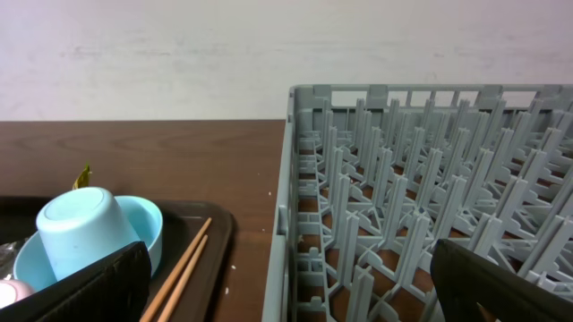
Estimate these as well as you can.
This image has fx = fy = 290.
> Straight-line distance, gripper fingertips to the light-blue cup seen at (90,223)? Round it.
approx 21 centimeters
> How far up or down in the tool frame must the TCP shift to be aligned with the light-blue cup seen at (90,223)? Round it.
7 centimeters down
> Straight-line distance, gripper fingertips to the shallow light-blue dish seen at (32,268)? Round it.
approx 27 centimeters
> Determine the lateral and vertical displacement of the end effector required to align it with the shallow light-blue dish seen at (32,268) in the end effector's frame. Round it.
22 centimeters left and 12 centimeters down
